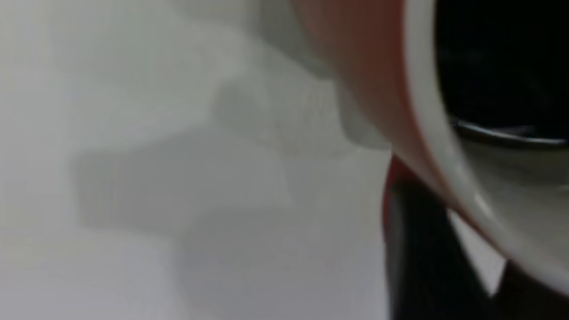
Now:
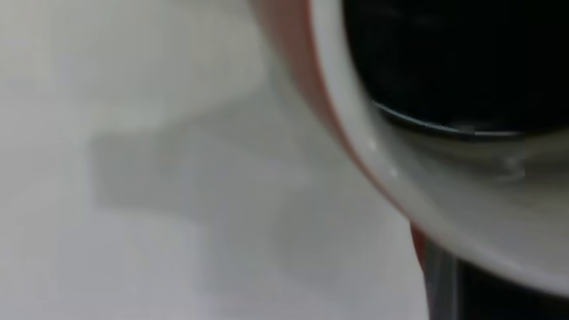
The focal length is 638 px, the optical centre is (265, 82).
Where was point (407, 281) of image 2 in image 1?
out of view
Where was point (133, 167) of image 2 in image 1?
out of view
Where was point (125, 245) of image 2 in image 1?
out of view
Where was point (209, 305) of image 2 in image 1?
out of view
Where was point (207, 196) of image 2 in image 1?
out of view
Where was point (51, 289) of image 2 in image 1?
out of view
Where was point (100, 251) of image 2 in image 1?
out of view
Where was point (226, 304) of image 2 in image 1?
out of view
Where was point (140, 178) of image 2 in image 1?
out of view
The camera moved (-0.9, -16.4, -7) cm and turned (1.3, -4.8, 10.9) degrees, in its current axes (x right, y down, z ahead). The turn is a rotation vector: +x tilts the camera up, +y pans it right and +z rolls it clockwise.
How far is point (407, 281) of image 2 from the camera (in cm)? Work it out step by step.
In image 1: out of view, so can't triangulate
Depth ≈ 21.4 cm
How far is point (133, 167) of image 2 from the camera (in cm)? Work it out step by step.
In image 1: out of view, so can't triangulate
Depth ≈ 19.8 cm
